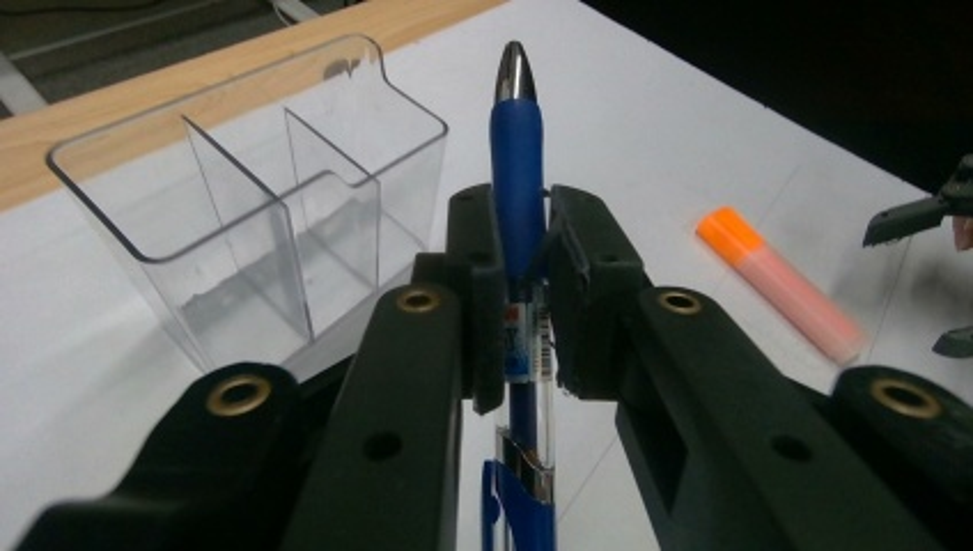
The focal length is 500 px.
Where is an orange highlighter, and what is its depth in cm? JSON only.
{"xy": [724, 230], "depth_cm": 31.6}
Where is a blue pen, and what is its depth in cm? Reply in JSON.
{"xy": [517, 476], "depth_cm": 8.8}
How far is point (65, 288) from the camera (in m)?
0.23
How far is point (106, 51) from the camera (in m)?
1.29
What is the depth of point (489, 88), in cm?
38.7
